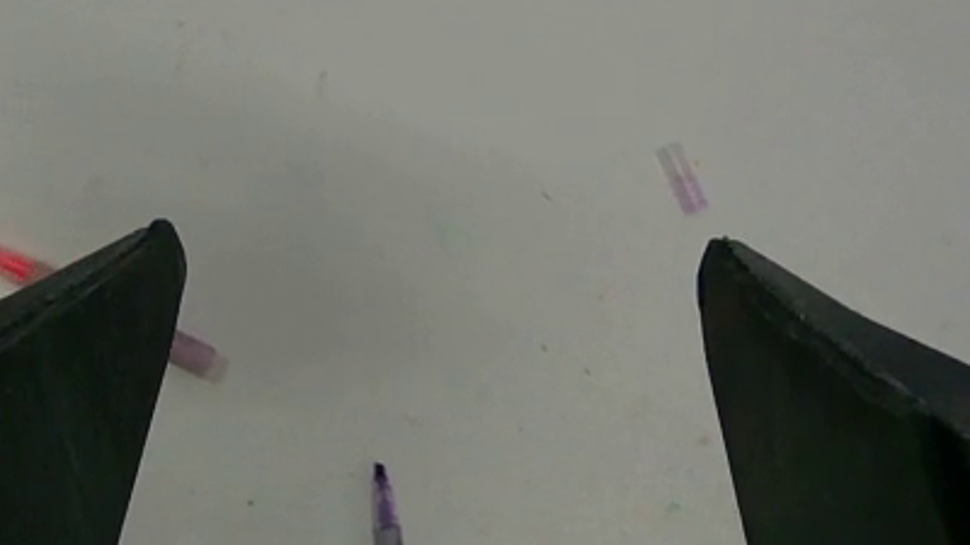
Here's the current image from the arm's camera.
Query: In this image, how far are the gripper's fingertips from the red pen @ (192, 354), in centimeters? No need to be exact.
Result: 26
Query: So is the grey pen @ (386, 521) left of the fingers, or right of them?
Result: left
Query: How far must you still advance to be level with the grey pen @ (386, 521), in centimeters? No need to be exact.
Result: 5
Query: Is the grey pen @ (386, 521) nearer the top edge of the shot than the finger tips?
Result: no
